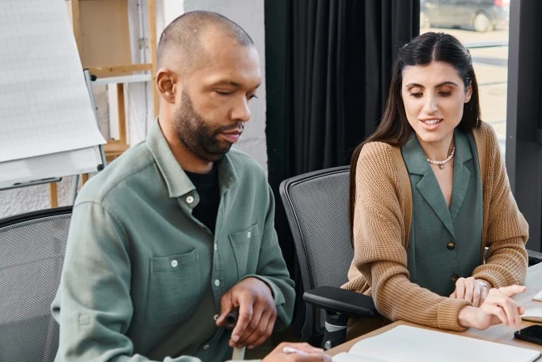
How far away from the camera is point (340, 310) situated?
1.83 meters

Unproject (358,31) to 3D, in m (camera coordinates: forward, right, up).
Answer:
(3.06, 0.32, 0.54)

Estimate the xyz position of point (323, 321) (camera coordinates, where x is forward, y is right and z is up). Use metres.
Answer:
(2.10, 0.13, -0.35)

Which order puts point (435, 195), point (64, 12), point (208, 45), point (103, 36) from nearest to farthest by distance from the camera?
1. point (208, 45)
2. point (435, 195)
3. point (64, 12)
4. point (103, 36)

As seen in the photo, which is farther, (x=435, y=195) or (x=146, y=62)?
(x=146, y=62)

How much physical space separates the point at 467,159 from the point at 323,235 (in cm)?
39

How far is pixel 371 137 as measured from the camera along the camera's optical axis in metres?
2.03

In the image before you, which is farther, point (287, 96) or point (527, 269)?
point (287, 96)

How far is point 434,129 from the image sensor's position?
75.2 inches

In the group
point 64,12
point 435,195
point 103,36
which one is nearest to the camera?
point 435,195

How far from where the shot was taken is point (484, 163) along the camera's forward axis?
204 cm

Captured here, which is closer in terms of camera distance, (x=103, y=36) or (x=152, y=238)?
(x=152, y=238)

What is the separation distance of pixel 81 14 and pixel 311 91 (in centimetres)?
94

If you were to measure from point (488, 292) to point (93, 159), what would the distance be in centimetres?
151

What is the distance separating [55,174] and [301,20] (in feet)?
3.62

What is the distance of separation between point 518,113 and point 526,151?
143mm

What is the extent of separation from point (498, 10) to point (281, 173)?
1.09 meters

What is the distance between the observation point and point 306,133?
10.7ft

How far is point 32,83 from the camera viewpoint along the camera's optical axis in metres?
2.78

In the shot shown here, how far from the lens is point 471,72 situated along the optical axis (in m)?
1.99

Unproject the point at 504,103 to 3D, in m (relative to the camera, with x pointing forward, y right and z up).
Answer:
(3.04, 0.84, 0.28)

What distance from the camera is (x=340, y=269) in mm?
2131

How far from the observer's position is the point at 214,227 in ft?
4.83
